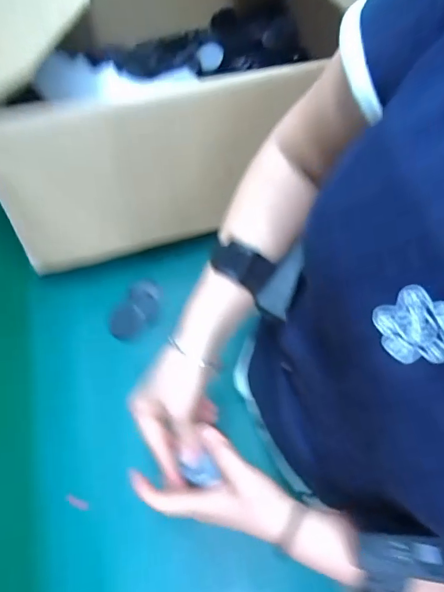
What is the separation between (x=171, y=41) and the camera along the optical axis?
0.801 m

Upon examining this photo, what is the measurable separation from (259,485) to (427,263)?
24.4 centimetres

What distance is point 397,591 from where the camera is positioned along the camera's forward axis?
0.949 feet

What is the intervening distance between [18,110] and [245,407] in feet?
1.445

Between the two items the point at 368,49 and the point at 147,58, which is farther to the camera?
the point at 147,58

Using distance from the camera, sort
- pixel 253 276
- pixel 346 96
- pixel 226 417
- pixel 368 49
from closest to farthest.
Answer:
1. pixel 368 49
2. pixel 346 96
3. pixel 253 276
4. pixel 226 417

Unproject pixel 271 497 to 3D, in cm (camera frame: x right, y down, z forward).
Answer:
(4.3, 17.5, 33.6)

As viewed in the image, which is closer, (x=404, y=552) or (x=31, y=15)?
(x=404, y=552)

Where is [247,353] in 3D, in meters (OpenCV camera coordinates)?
(0.033, 0.073, 0.505)

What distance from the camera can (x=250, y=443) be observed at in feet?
1.618

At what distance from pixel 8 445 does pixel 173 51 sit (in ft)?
2.852

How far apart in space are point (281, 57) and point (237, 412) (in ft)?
2.210

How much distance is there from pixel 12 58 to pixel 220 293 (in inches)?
42.55

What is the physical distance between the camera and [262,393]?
0.514 m

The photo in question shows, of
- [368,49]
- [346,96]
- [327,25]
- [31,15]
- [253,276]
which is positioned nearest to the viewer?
[368,49]

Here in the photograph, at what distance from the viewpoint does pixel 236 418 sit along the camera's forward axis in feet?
1.685

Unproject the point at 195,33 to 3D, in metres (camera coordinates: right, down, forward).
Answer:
(-0.049, -0.501, 0.810)

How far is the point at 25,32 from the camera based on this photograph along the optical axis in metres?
1.027

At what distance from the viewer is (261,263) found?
0.363 meters

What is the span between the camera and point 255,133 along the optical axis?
722 millimetres

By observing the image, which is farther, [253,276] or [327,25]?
[327,25]

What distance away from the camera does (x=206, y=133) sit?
68.9 cm

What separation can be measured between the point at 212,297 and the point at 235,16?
69.6 cm
